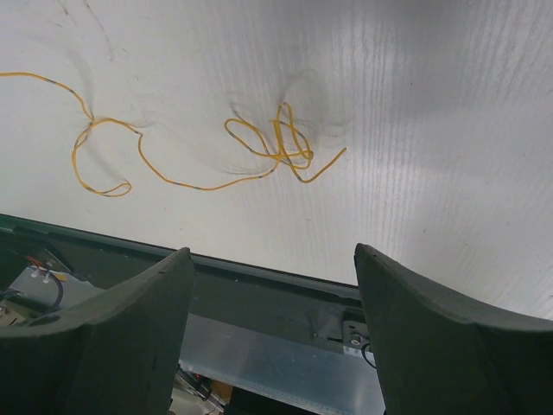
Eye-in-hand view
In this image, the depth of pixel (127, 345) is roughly 0.082 meters.
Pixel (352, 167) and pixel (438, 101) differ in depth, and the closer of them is pixel (438, 101).
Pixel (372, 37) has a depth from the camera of 0.143 meters.
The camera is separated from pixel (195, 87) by 0.191 meters.
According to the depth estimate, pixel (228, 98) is 0.189 meters from the camera.
